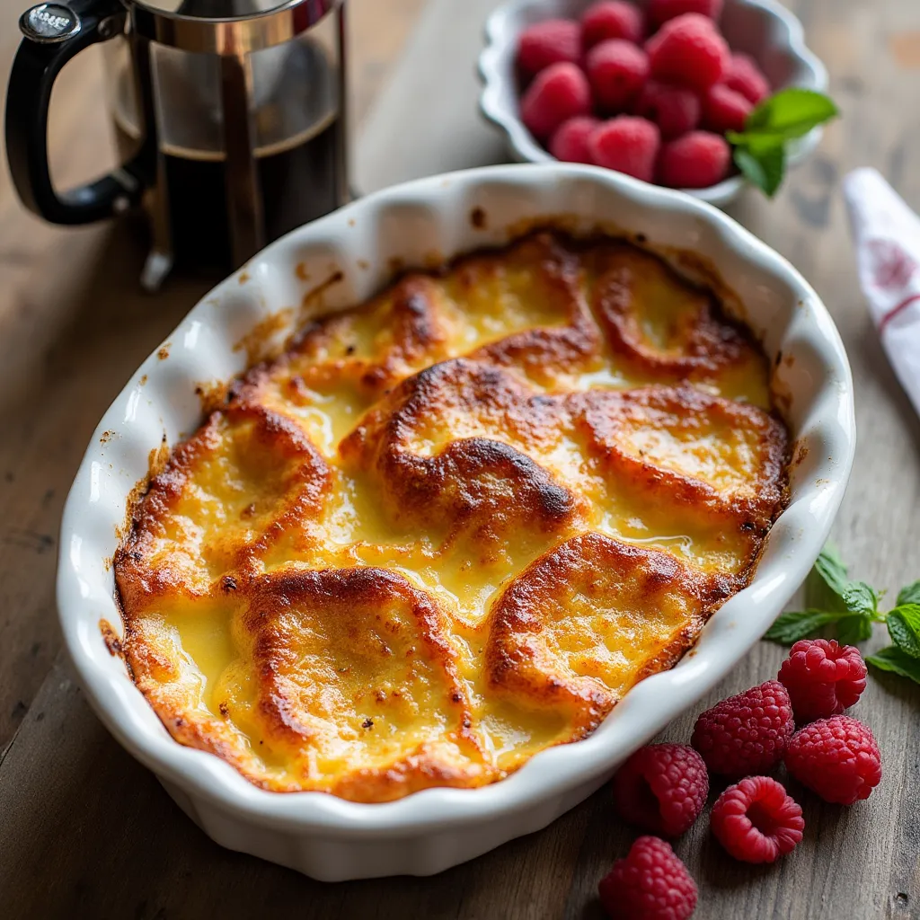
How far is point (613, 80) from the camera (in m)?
0.618
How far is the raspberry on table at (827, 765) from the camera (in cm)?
47.8
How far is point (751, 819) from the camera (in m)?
0.469
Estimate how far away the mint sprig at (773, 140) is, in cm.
60.9
